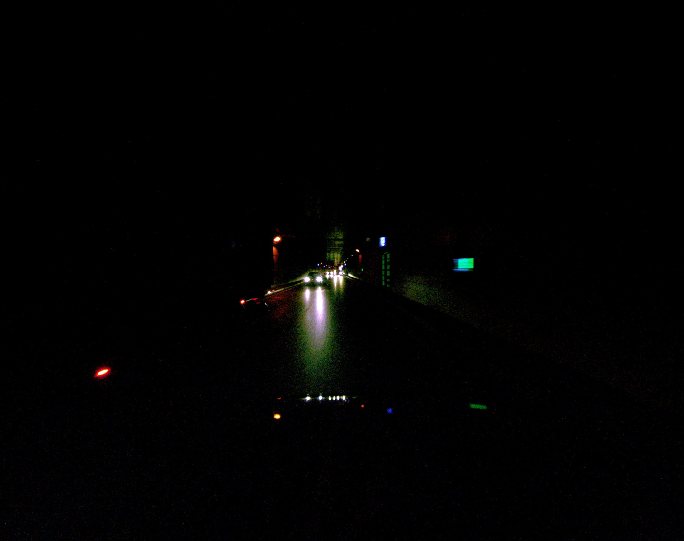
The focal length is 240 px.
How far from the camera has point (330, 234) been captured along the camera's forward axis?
19.8m

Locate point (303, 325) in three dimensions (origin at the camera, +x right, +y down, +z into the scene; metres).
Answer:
(-1.23, 1.62, 7.50)

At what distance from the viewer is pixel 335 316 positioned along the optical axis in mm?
8764

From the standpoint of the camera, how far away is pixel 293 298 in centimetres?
1449

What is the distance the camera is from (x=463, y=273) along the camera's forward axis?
5.59 meters

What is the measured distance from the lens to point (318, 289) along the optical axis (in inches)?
829

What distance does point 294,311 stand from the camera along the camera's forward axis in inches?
391

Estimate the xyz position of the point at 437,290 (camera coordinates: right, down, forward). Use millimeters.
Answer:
(2775, 507, 7083)

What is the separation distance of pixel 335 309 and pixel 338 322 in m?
2.32

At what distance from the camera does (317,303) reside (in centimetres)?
1219

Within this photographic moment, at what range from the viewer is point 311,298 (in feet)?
48.0

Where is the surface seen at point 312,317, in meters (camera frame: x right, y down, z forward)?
(-1.12, 1.59, 8.61)

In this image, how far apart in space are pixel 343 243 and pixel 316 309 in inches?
673

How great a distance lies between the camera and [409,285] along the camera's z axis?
1004 centimetres
